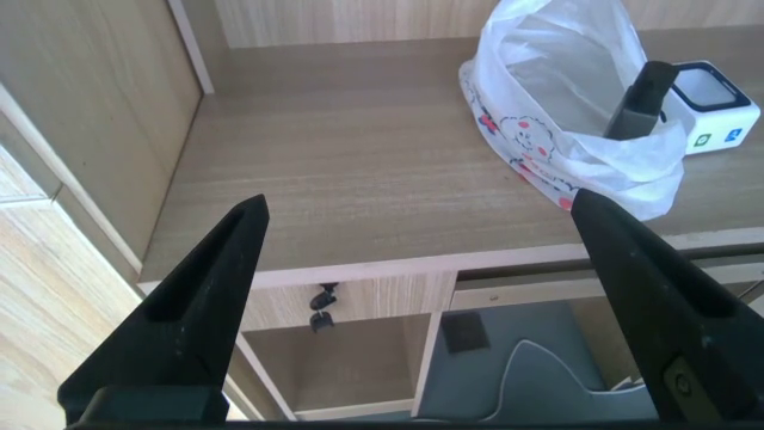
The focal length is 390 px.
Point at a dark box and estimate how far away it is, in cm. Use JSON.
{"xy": [639, 102], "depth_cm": 36.6}
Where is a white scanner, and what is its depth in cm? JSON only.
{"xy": [716, 102], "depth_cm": 44.7}
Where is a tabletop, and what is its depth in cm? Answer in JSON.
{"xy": [358, 167], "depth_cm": 44.8}
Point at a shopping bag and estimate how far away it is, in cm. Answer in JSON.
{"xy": [525, 131], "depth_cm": 40.1}
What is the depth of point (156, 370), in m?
0.072
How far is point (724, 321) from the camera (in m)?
0.075
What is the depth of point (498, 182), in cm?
43.7
